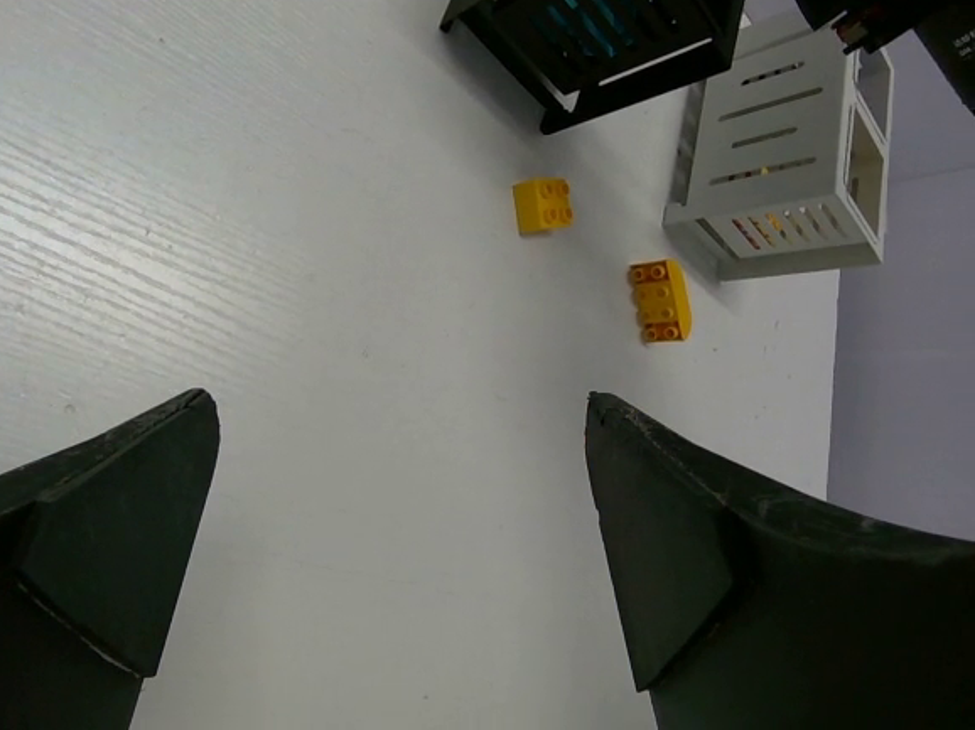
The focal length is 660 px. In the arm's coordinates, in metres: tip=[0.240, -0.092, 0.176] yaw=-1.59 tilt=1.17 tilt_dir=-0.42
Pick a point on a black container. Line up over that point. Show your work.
Black container: pixel (604, 64)
Going straight down, the gripper lands at: (139, 408)
Error right in the picture ≈ 0.229 m
Error up in the picture ≈ 0.204 m
Picture right, in the arm's axes = (cos(yaw), sin(yaw)) = (cos(-1.59), sin(-1.59)) = (-0.019, -1.000)
Picture up, in the arm's axes = (-sin(yaw), cos(yaw)) = (1.000, -0.019)
Move = error right · picture right + error up · picture up = 0.229 · (-0.019, -1.000) + 0.204 · (1.000, -0.019) = (0.200, -0.233) m
Target = tip + move = (0.240, -0.092) + (0.200, -0.233) = (0.440, -0.325) m
Distance to move = √(0.200² + (-0.233)²) = 0.307 m
Already lined up (within 0.02 m)? 0.307 ≥ 0.02, so no
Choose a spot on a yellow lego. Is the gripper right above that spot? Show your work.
Yellow lego: pixel (544, 204)
Going straight down, the gripper lands at: (139, 408)
Error right in the picture ≈ 0.232 m
Error up in the picture ≈ 0.130 m
Picture right, in the arm's axes = (cos(yaw), sin(yaw)) = (cos(-1.59), sin(-1.59)) = (-0.019, -1.000)
Picture up, in the arm's axes = (-sin(yaw), cos(yaw)) = (1.000, -0.019)
Move = error right · picture right + error up · picture up = 0.232 · (-0.019, -1.000) + 0.130 · (1.000, -0.019) = (0.126, -0.234) m
Target = tip + move = (0.240, -0.092) + (0.126, -0.234) = (0.366, -0.326) m
Distance to move = √(0.126² + (-0.234)²) = 0.266 m
Lined up (within 0.02 m)? 0.266 ≥ 0.02, so no
